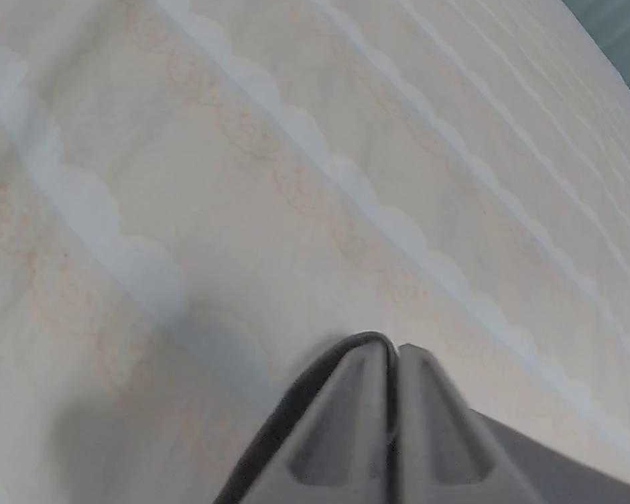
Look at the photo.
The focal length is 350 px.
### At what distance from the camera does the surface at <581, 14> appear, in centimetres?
88.1 centimetres.

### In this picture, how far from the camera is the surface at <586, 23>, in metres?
0.892 metres.

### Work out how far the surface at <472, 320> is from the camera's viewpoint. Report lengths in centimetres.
14.4 centimetres.

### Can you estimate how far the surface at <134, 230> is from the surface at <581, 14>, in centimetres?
159.6 centimetres.

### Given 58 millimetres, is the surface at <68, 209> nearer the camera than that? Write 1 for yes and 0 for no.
0

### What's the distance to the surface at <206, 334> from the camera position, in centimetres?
10.1 centimetres.

